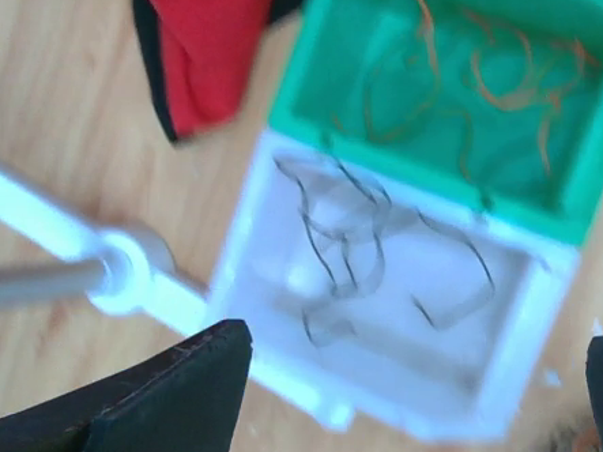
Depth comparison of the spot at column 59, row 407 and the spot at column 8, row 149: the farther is the spot at column 8, row 149.
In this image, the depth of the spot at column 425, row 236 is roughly thirty-seven centimetres.
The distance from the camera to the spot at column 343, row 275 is thirty-nine centimetres.
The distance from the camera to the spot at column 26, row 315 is forty-nine centimetres.
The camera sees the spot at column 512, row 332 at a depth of thirty-one centimetres.
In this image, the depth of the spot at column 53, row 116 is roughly forty-seven centimetres.
